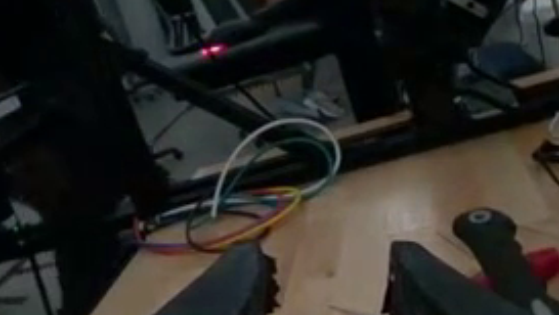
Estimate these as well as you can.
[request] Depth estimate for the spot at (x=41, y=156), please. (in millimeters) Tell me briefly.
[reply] In this image, the depth of the spot at (x=41, y=156) is roughly 901 mm.
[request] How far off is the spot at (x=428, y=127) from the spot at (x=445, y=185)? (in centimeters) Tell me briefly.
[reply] The distance from the spot at (x=445, y=185) to the spot at (x=428, y=127) is 12.8 cm.
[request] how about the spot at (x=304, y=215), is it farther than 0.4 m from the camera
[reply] Yes
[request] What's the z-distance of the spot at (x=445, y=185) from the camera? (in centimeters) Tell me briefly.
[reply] The z-distance from the camera to the spot at (x=445, y=185) is 65.0 cm.
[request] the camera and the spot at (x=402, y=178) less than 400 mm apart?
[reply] No
